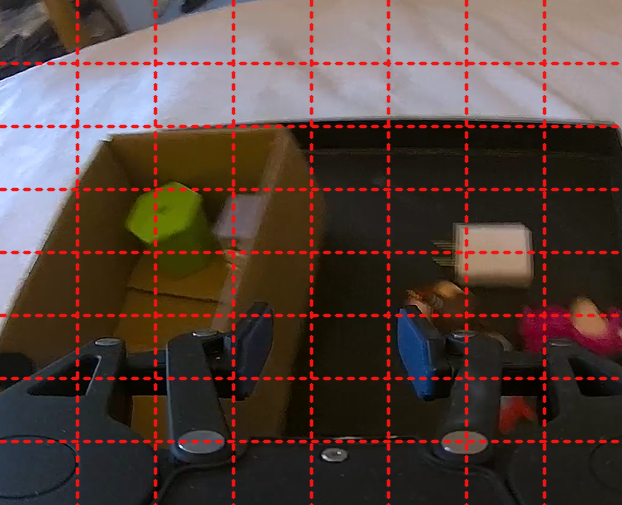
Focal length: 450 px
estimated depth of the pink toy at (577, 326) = 217 millimeters
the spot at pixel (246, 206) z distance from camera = 300 millimeters
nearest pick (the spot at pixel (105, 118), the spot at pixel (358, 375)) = the spot at pixel (358, 375)
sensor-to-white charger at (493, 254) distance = 267 millimeters
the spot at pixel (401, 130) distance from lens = 345 millimeters
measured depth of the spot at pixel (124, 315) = 331 millimeters
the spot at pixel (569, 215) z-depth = 285 millimeters
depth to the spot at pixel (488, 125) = 315 millimeters
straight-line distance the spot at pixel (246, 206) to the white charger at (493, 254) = 166 millimeters
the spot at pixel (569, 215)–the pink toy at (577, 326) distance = 104 millimeters
